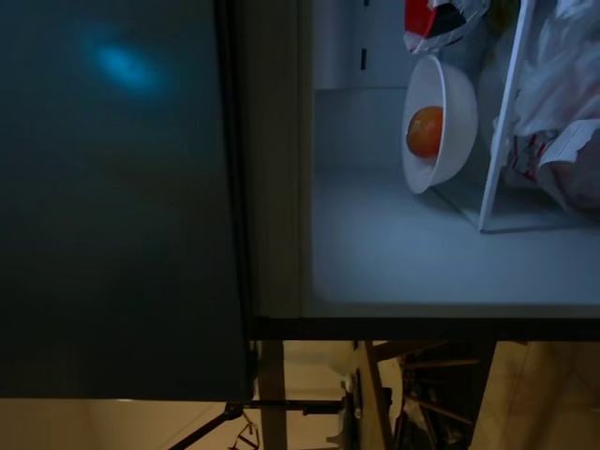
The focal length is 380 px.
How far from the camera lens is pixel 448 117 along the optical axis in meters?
0.429
